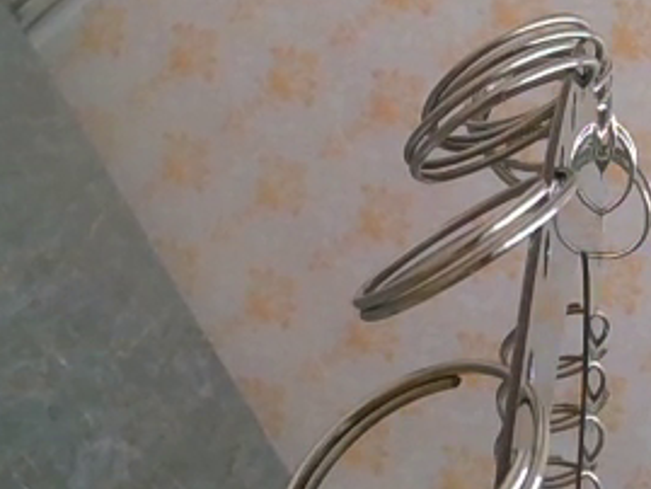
The depth at the surface at (76, 187) is 75.1 centimetres.
The surface at (289, 129) has a depth from the camera of 80.6 centimetres.
From the viewpoint of this photo, the surface at (323, 286) is 79.8 centimetres away.
The range from the camera to the surface at (284, 3) is 80.3 centimetres.
The range from the camera to the surface at (209, 175) is 83.6 centimetres.
The depth at the surface at (402, 248) is 77.0 centimetres.
In camera coordinates, the surface at (388, 231) has a depth of 77.5 centimetres.
